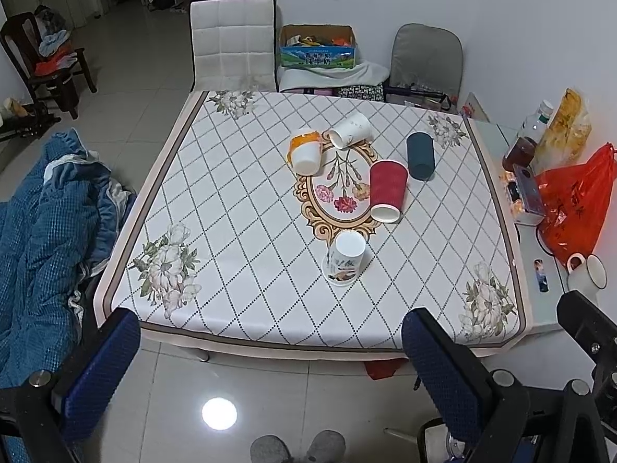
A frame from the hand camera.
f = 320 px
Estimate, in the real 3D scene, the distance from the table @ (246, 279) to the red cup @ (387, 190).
I get 32.8cm.
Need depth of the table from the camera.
Estimated at 57.3cm.
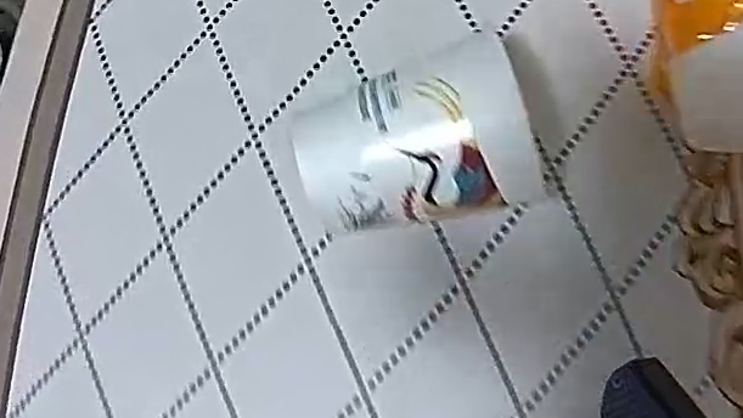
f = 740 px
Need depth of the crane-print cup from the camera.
Estimated at 30.3cm.
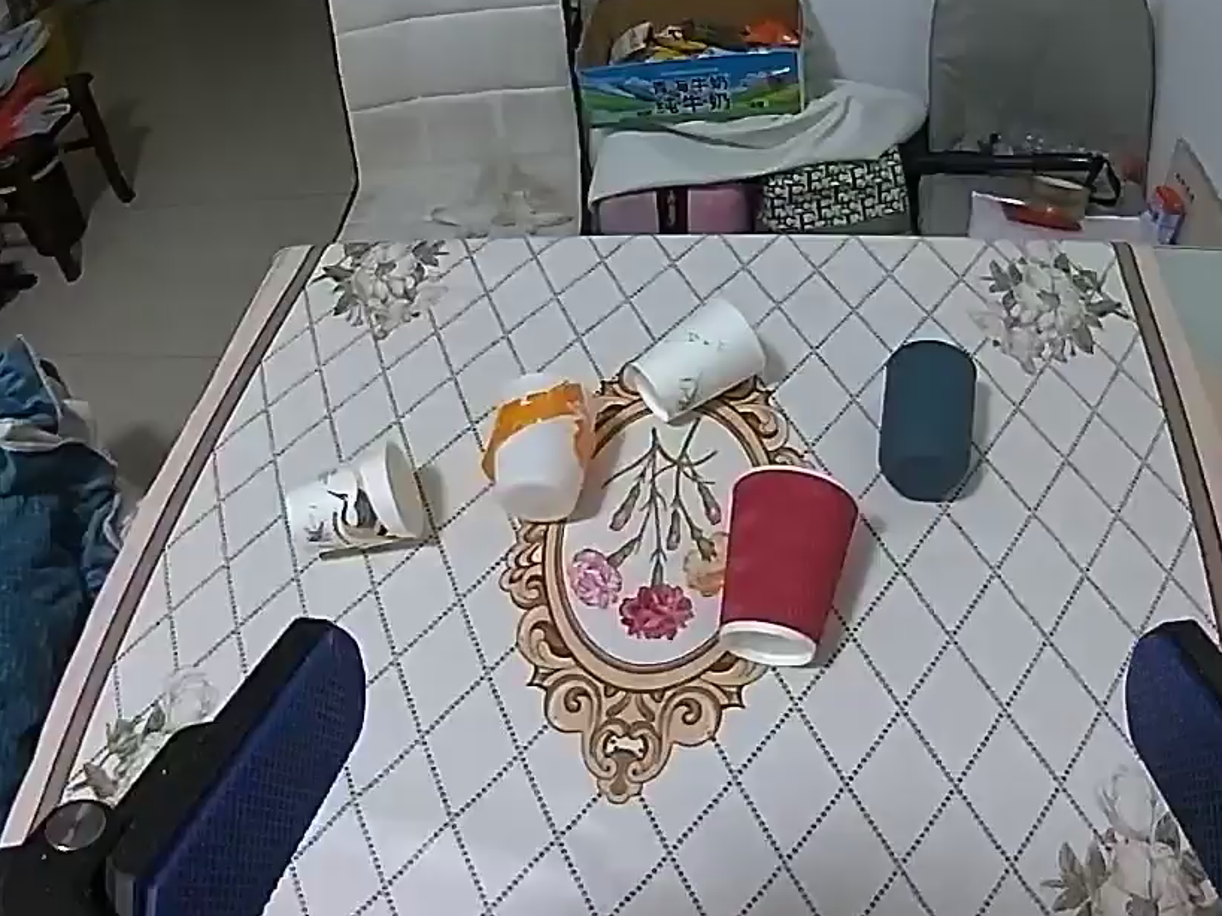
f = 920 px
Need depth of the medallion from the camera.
Estimated at 62.6cm.
